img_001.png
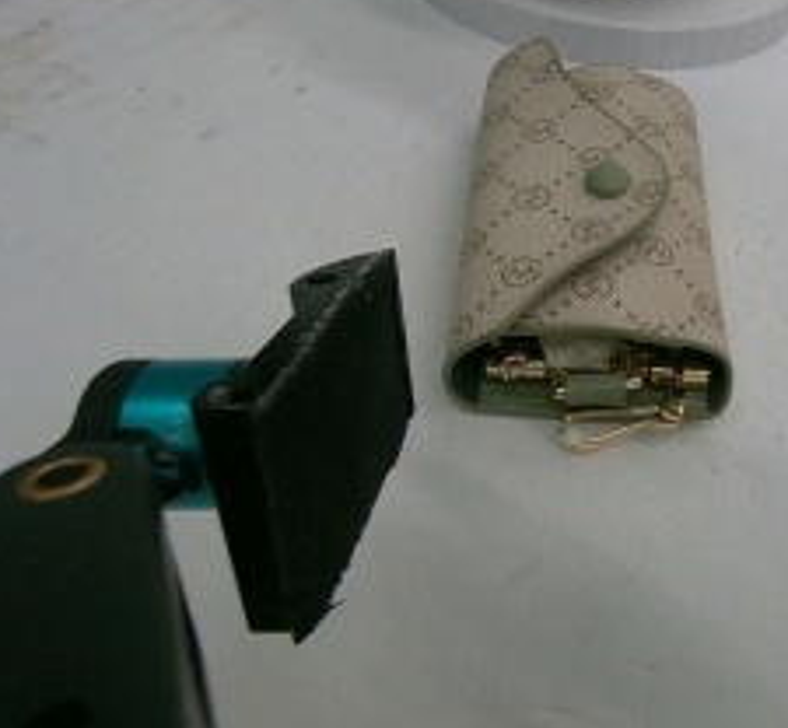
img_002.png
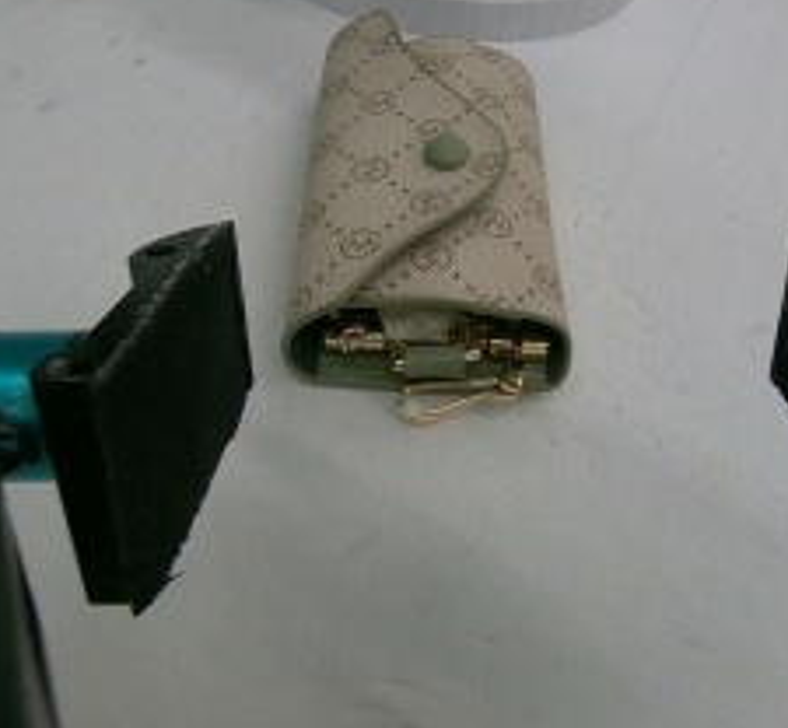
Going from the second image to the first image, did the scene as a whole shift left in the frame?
no
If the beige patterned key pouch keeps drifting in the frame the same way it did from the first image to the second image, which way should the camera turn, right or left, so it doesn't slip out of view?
left
